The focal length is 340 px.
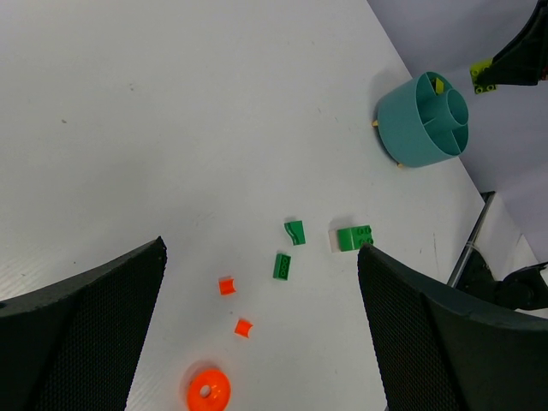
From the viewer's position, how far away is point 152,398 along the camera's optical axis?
32.9cm

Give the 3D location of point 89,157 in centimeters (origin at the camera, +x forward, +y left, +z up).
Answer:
(33.9, 18.7, 5.1)

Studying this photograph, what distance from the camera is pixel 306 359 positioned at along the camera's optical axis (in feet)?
1.42

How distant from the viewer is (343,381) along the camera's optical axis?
456mm

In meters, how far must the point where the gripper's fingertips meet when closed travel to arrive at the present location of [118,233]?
0.24

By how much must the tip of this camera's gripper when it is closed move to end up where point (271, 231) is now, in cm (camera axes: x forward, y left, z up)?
(28.9, -0.3, -1.4)

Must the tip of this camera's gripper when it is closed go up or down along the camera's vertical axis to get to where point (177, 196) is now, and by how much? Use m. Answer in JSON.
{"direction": "up", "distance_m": 0.030}

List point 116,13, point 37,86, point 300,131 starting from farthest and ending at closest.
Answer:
point 300,131
point 116,13
point 37,86

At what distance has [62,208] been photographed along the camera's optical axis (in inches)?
12.53

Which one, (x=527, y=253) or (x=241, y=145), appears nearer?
(x=241, y=145)

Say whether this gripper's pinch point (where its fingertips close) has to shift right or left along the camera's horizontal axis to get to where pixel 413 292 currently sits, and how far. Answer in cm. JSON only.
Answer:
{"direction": "right", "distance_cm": 4.4}

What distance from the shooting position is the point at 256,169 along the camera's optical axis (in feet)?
1.46

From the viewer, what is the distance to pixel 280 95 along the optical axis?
490 mm

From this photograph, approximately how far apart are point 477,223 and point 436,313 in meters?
0.77

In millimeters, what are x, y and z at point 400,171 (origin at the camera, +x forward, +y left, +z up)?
(609, -232, 66)

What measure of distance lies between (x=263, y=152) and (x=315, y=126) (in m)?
0.11

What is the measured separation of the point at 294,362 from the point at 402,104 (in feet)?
1.36

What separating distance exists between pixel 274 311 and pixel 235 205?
0.464ft

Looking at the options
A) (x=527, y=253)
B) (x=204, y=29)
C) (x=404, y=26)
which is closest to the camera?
(x=204, y=29)

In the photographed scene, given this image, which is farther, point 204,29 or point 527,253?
point 527,253

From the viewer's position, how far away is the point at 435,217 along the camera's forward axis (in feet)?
2.10

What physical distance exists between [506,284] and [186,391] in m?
0.53

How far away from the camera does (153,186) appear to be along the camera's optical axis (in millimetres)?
368

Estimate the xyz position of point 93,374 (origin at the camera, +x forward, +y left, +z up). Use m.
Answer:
(0.093, 0.050, -0.047)

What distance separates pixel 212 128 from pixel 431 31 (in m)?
0.52

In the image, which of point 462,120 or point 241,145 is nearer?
point 241,145

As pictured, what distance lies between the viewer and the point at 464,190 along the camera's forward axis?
719mm
